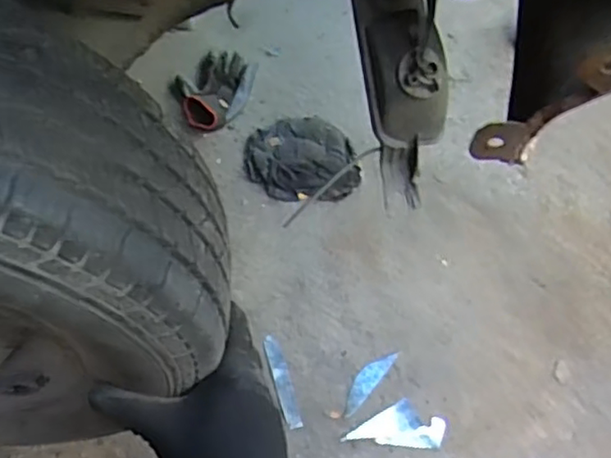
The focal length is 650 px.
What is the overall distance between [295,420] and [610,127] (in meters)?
0.689

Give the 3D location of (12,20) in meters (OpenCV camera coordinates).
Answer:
(-0.151, -0.108, 0.328)

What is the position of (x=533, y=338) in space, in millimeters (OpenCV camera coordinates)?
(314, 152, 908)

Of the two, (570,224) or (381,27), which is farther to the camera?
(570,224)

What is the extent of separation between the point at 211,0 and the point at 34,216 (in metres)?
0.325

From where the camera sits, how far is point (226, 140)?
107.8 cm

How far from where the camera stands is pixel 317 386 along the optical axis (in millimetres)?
859

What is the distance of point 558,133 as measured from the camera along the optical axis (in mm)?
1048

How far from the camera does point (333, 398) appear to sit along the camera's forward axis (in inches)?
33.51

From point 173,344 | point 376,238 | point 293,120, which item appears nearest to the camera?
point 173,344

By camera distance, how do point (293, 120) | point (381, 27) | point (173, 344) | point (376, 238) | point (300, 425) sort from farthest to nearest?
point (293, 120), point (376, 238), point (300, 425), point (381, 27), point (173, 344)

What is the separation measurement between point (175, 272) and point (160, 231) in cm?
2.7

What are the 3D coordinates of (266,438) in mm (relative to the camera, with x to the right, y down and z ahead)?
(-28, 152, 468)

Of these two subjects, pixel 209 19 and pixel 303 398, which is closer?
pixel 303 398

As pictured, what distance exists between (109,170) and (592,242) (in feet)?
2.809

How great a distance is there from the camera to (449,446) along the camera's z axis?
32.40 inches

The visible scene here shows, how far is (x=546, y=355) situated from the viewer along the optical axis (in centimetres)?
89.5

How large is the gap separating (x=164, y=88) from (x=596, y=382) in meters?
0.829

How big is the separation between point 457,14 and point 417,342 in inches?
25.38

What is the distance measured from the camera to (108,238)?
32.9 cm

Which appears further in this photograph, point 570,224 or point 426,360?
point 570,224

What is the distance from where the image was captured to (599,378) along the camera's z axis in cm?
87.7

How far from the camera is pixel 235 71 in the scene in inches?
45.08
